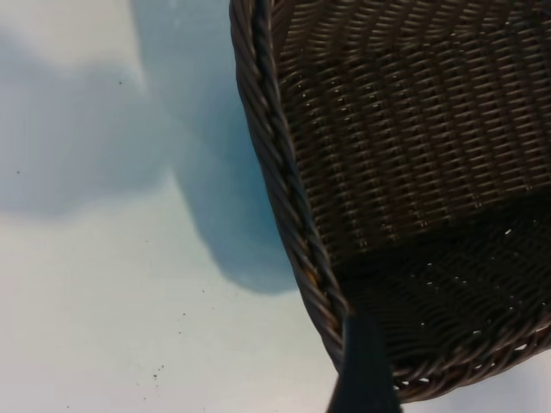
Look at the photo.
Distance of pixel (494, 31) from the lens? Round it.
~13 inches
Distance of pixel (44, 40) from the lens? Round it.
~11 inches
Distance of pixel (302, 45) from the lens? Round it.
~11 inches
